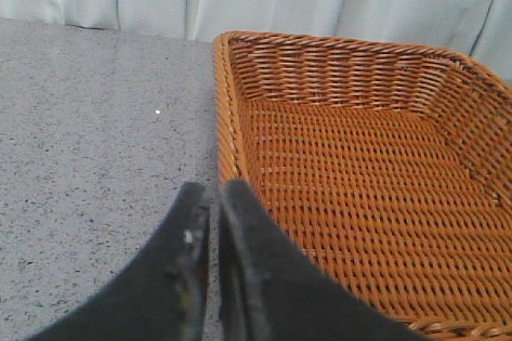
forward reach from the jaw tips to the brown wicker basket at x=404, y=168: 26.8 cm.
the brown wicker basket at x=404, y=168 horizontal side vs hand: Right.
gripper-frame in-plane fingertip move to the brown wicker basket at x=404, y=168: Right 15.1 cm and down 12.8 cm.
